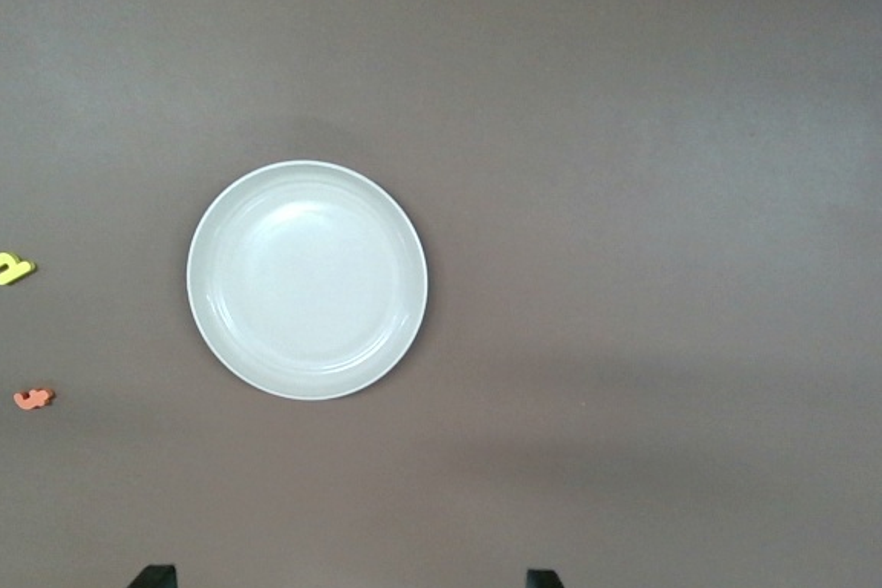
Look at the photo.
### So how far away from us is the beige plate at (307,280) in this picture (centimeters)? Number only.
50.8

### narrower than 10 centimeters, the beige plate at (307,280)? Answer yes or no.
No

